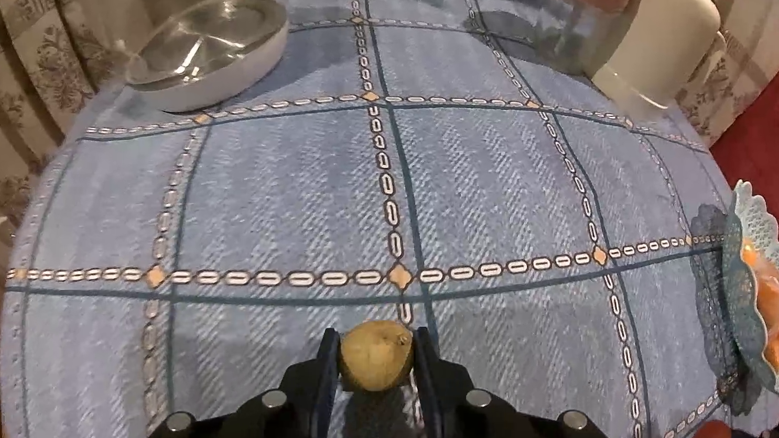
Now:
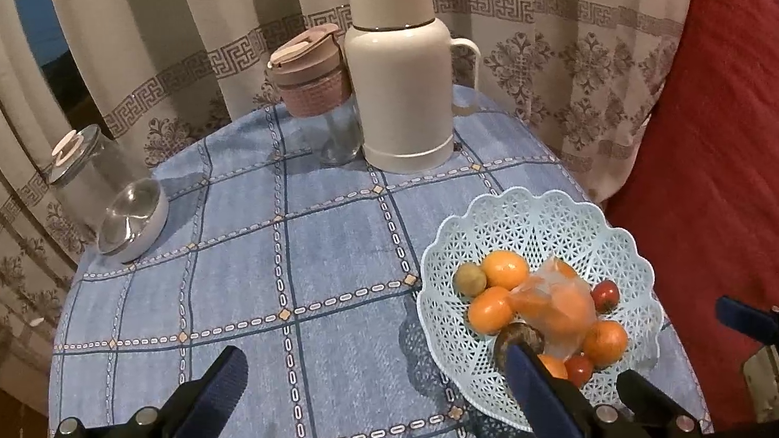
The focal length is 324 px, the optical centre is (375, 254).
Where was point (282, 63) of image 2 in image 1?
out of view
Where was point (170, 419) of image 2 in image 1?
on the gripper
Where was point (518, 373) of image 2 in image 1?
on the gripper
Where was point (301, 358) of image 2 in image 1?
[635, 328]
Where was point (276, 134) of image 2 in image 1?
[472, 3]
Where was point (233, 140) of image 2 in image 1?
out of view
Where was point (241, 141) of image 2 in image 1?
out of view
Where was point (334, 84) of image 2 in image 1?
out of view
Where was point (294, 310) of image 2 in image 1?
[611, 253]
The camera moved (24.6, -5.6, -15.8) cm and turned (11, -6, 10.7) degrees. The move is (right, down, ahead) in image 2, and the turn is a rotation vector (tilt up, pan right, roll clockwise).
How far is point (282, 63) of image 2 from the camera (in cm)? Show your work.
In image 1: out of view, so can't triangulate
Depth ≈ 28.9 cm
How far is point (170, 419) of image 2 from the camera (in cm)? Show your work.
In image 1: it moves with the camera, so can't triangulate
Depth ≈ 6.6 cm
